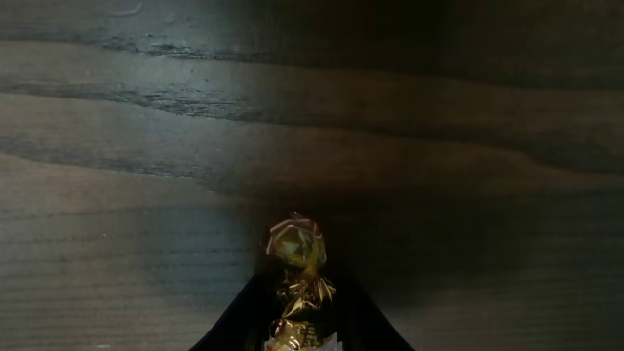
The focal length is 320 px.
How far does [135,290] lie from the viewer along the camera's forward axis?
0.097 metres

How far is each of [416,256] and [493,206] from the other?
0.025 metres

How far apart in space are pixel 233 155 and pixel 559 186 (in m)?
0.088

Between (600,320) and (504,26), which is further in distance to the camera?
(600,320)

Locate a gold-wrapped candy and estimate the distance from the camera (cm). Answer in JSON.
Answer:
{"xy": [296, 255], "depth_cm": 8.2}

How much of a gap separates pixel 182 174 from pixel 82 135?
0.085 feet

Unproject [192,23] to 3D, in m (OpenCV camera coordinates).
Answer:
(-0.026, -0.034, 0.070)

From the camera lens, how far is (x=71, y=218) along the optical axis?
88 mm

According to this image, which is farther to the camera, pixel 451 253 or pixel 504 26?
pixel 451 253

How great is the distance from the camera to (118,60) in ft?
0.238

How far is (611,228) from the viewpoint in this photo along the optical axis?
9.1cm

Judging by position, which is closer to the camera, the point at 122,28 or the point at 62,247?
the point at 122,28

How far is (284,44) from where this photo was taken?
72 millimetres

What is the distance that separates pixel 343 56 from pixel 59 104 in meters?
0.069

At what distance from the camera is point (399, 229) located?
90 millimetres

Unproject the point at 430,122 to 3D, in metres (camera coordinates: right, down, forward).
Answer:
(0.030, -0.014, 0.079)

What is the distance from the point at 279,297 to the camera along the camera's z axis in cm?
8.3

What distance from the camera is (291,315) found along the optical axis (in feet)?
0.264
